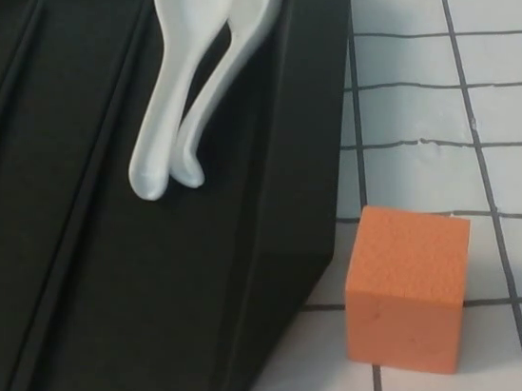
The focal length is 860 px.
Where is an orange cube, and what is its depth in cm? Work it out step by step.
Location: (404, 287)
Edge pixels: (396, 366), (413, 213)
Apparent size = sqrt((413 - 396)**2 + (366 - 213)**2) = 154 px
Real size ~ 4.3 cm
Distance from the camera = focal length * real size / apparent size = 860 * 4.3 / 154 = 24.0 cm
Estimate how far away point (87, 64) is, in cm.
35.1
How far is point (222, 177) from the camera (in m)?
0.299
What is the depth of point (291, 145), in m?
0.283
